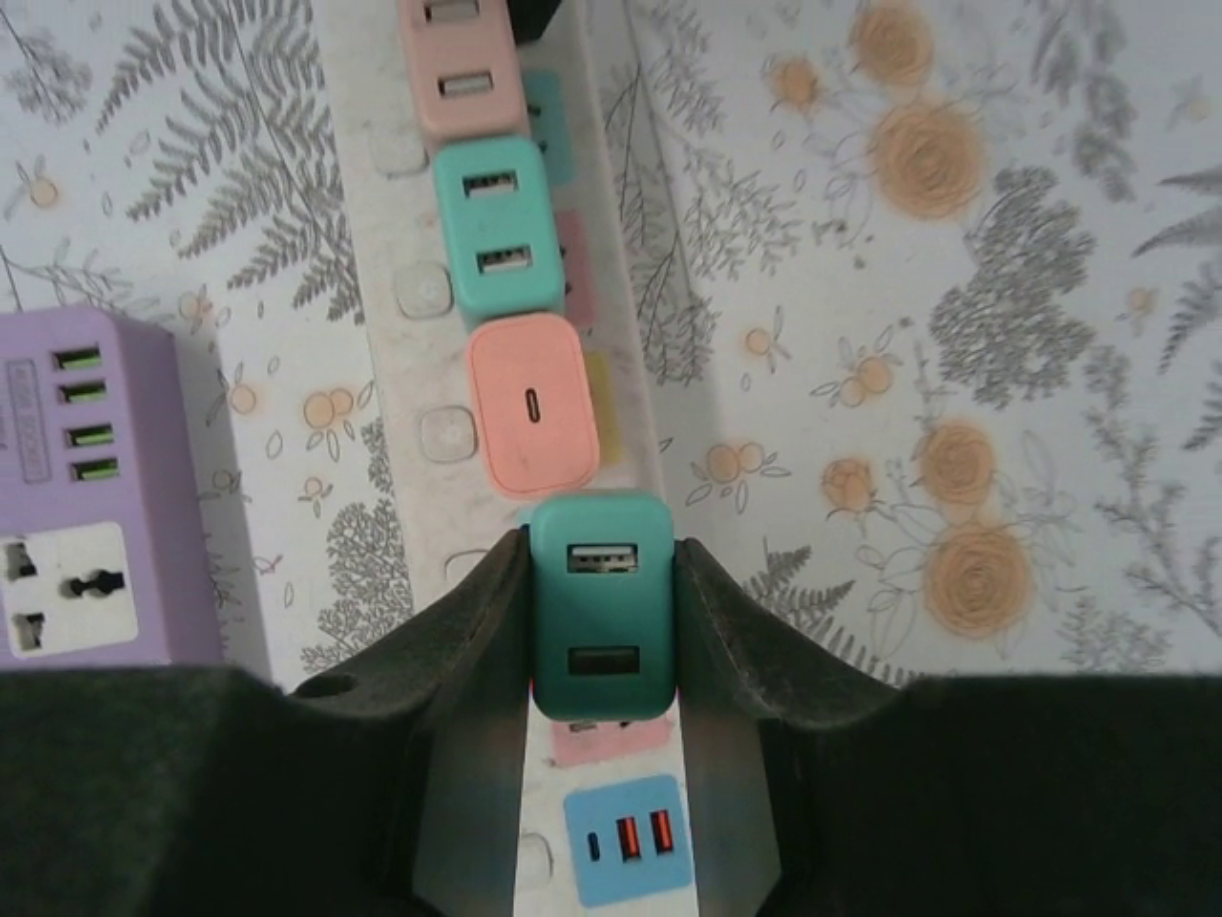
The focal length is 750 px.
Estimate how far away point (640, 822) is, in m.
0.22
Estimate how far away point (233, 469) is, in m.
0.24
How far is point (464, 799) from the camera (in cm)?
6.8
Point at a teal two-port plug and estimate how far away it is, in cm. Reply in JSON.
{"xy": [493, 199], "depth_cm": 17.1}
